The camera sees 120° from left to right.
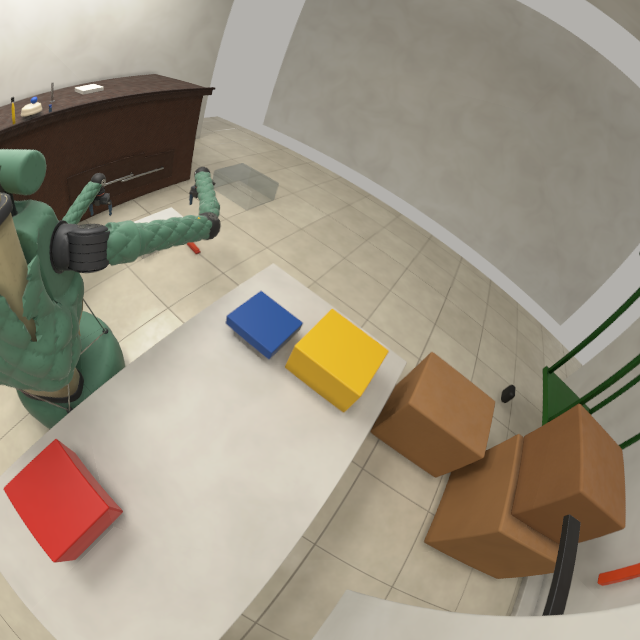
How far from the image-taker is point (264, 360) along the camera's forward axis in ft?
3.669

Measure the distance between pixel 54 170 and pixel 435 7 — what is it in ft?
12.814

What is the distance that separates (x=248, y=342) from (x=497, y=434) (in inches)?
66.04

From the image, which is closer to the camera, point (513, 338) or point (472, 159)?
point (513, 338)

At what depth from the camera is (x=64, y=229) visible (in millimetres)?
610

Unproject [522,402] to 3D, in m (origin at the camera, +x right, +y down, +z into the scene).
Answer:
(1.572, 0.640, 1.956)

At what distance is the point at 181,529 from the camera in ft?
2.160

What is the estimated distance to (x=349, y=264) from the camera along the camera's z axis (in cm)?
224.0

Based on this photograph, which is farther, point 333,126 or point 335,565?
point 333,126

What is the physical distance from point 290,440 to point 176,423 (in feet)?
1.233

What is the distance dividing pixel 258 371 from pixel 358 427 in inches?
16.48

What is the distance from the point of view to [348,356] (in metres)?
1.068

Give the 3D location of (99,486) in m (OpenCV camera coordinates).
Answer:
(-0.615, 0.464, 0.608)

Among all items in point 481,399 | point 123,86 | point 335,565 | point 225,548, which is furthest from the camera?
point 123,86

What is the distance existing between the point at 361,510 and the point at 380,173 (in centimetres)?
362.9

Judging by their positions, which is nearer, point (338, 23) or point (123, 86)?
point (123, 86)

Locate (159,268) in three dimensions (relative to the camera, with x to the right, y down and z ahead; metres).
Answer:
(-0.945, -0.303, 1.616)

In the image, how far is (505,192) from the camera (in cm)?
281.8

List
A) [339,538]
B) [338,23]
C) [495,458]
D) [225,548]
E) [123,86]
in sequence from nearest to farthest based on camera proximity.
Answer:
[225,548] → [339,538] → [495,458] → [123,86] → [338,23]

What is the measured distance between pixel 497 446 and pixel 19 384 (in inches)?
73.25

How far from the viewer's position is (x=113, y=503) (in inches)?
23.24

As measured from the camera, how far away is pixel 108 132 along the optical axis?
1.355 m

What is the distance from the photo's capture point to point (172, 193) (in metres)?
2.117
